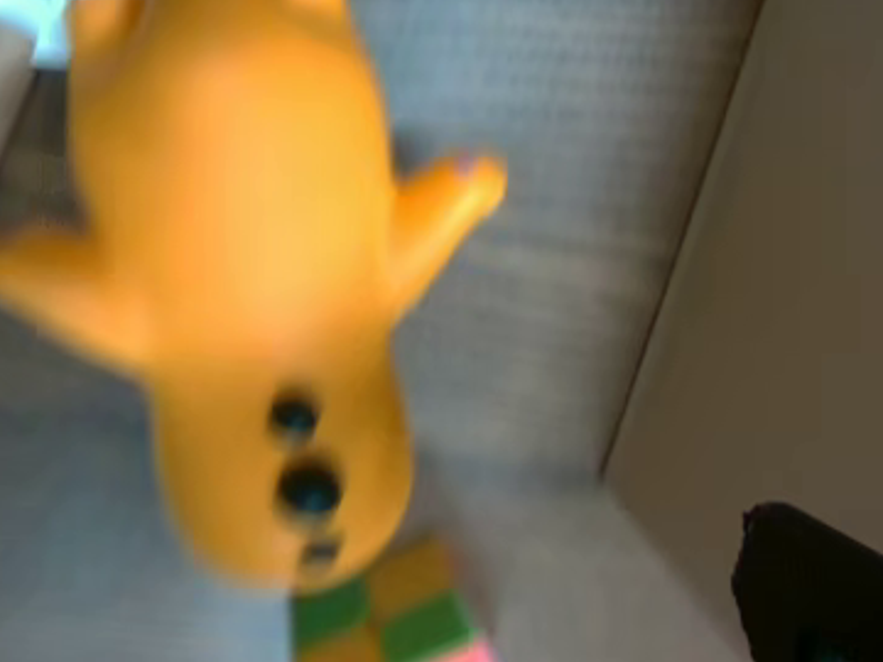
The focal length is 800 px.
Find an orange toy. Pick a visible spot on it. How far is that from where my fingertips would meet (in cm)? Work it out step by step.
Where the fingertips would meet: at (345, 530), depth: about 9.5 cm
Orange toy: at (248, 266), depth: about 15.2 cm
Forward = object depth - fingertip depth = 15.2 - 9.5 = 5.7 cm
Right of the fingertips: about -1.9 cm
Down from the fingertips: about -3.0 cm
Distance = sqrt(forward^2 + right^2 + down^2) = sqrt(5.7^2 + (-1.9)^2 + (-3.0)^2) = 6.7 cm
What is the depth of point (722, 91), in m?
0.218
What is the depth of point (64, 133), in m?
0.201
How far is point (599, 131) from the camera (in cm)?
21.7
